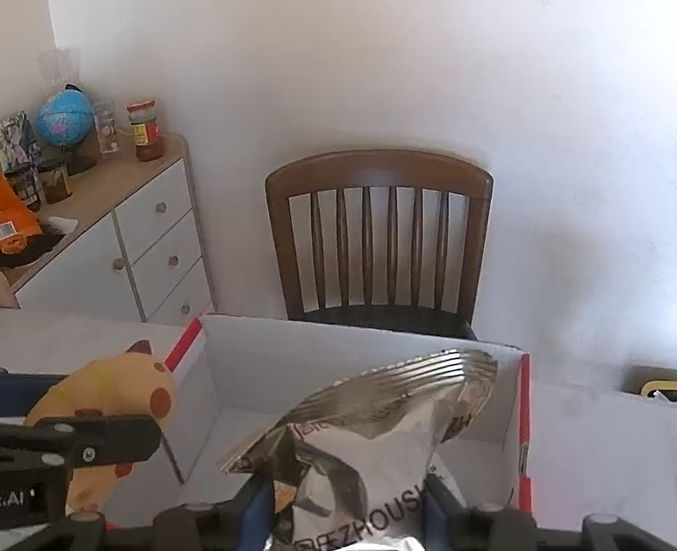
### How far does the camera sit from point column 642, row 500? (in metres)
0.363 m

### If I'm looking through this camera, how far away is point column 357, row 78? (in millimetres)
1010 mm

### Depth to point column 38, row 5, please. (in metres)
1.008 m

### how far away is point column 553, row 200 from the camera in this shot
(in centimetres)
103.4 cm

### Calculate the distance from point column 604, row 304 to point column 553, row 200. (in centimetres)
29.4 cm

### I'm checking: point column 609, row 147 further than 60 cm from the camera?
yes

